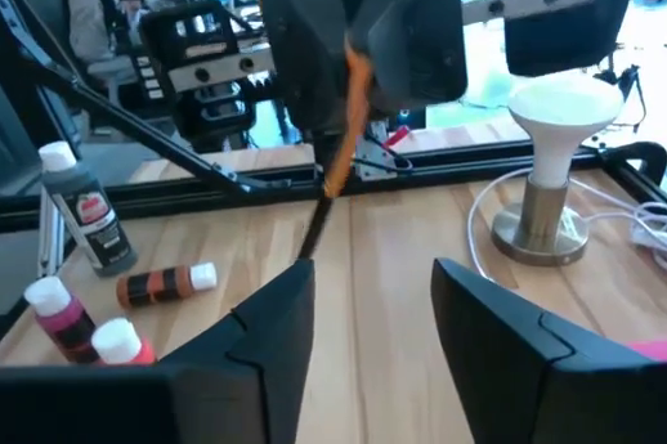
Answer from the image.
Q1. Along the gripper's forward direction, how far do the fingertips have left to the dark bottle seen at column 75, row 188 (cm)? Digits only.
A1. 32.1

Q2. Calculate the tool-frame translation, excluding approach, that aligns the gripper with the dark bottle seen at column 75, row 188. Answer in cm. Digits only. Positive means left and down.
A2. (29.3, 7.9)

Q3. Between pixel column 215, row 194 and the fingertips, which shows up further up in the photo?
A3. pixel column 215, row 194

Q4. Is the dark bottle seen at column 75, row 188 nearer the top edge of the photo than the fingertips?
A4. yes

